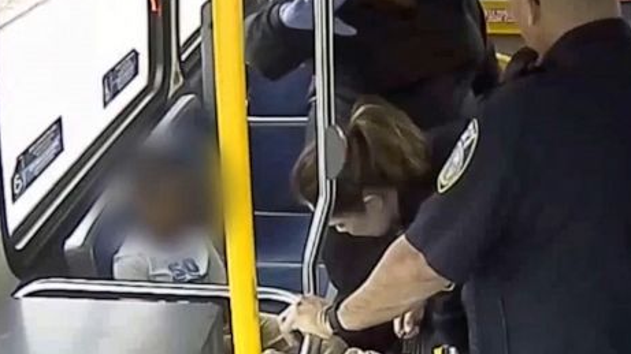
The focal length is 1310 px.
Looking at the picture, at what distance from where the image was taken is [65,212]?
309 centimetres

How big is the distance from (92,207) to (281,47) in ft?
1.96

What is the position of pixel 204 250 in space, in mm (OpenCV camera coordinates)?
(-207, 139, 2480)

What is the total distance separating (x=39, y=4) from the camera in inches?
118

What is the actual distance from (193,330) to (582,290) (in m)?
0.66

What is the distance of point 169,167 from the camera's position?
7.81 ft

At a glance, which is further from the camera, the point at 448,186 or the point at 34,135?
the point at 34,135

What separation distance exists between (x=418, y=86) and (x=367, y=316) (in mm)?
1250

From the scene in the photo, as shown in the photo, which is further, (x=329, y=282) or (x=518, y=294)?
(x=329, y=282)

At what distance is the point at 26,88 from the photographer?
298cm

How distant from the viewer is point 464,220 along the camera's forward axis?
2.01 metres

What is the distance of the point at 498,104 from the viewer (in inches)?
79.5

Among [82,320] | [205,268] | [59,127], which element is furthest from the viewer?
[59,127]

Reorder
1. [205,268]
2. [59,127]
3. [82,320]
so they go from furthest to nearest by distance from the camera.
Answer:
[59,127] > [205,268] > [82,320]

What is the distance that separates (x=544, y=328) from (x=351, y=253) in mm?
955

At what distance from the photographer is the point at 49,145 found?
10.3ft

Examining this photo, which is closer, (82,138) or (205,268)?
(205,268)

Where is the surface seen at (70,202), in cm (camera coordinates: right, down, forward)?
(-57, 6, 313)

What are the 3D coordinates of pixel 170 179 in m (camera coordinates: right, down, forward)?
(-0.25, 0.01, 2.26)

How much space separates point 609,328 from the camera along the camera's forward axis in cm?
213

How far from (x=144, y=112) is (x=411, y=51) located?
3.03 feet

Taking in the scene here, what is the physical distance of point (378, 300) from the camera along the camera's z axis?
2.17 metres

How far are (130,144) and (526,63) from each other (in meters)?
1.52
